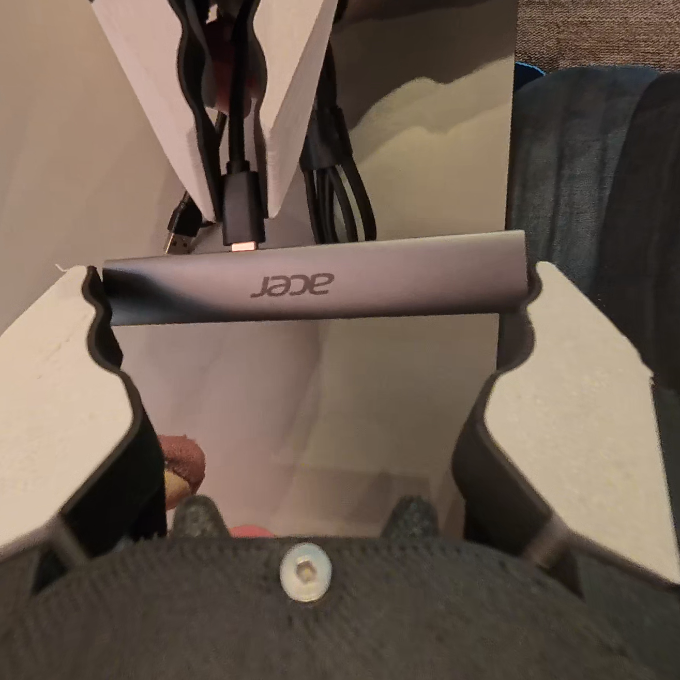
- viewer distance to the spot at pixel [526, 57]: 0.96 m
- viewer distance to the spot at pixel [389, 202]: 0.21 m
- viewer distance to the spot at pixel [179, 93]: 0.10 m
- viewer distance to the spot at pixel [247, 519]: 0.20 m
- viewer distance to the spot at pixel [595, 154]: 0.24 m
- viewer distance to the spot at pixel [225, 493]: 0.20 m
